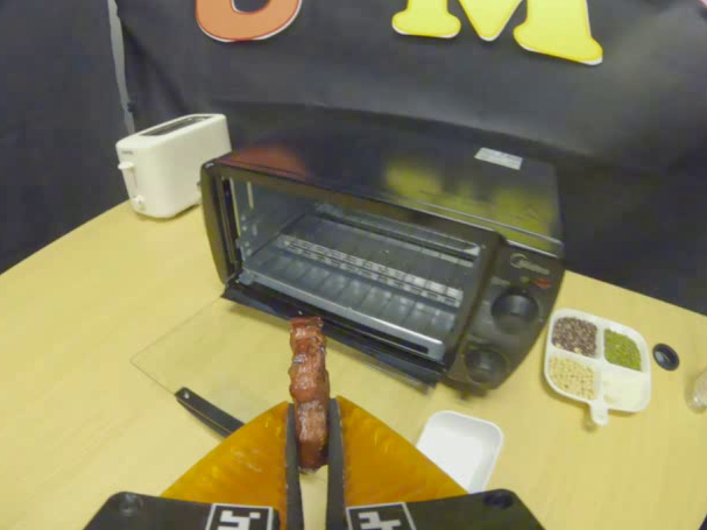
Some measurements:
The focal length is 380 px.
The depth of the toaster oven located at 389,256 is 46.8 centimeters.
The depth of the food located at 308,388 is 12.8 centimeters.
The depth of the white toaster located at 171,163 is 55.0 centimeters.
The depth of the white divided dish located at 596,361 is 34.8 centimeters.
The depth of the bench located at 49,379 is 31.6 centimeters.
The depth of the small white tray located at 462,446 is 28.1 centimeters.
